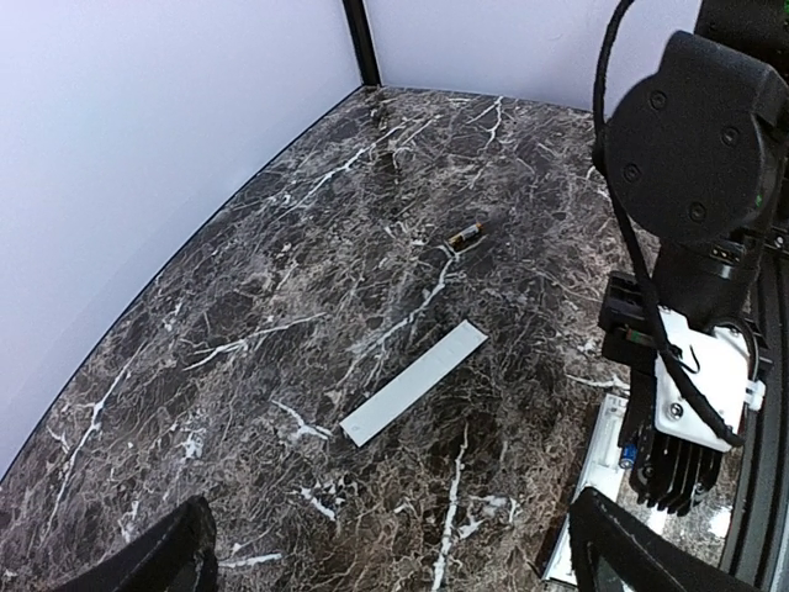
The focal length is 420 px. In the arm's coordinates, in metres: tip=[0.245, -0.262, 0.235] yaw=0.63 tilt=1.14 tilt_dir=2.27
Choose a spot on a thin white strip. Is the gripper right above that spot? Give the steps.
Thin white strip: at (437, 363)
Going straight down, the gripper lands at: (445, 572)
Error right in the image ~ 0.006 m
Error up in the image ~ 0.178 m
Image right, in the arm's axes = (cos(yaw), sin(yaw)) = (cos(0.63), sin(0.63)) = (0.808, 0.589)
Image up, in the arm's axes = (-sin(yaw), cos(yaw)) = (-0.589, 0.808)
Move = error right * image right + error up * image up = 0.006 * (0.808, 0.589) + 0.178 * (-0.589, 0.808) = (-0.100, 0.147) m
Goal = tip + move = (0.245, -0.262) + (-0.100, 0.147) = (0.145, -0.115) m
Length of the move = sqrt((-0.100)**2 + 0.147**2) = 0.178 m
Lined up (within 0.02 m)? 0.178 >= 0.02, so no
